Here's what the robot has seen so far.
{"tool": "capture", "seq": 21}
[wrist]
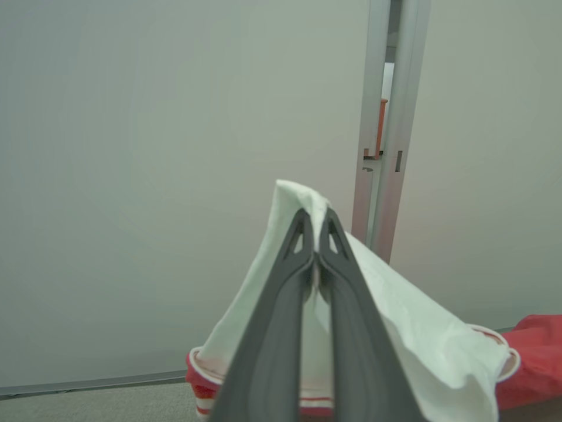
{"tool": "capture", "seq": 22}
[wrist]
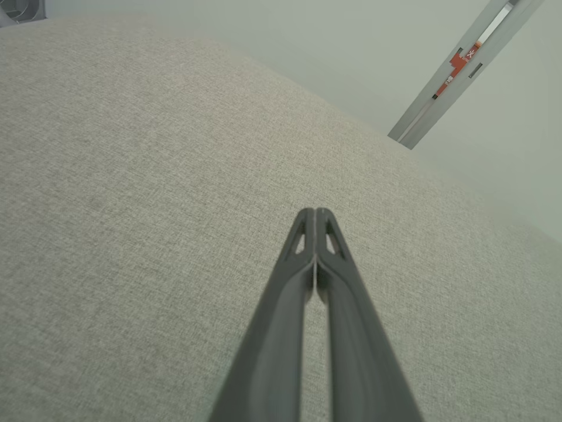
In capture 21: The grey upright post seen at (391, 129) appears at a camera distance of 42.2 centimeters.
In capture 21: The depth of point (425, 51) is 37.8 centimeters.
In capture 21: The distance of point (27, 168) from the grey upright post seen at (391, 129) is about 53.2 centimeters.
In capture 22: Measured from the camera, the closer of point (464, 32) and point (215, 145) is point (215, 145).
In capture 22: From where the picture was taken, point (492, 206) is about 41.1 centimeters away.
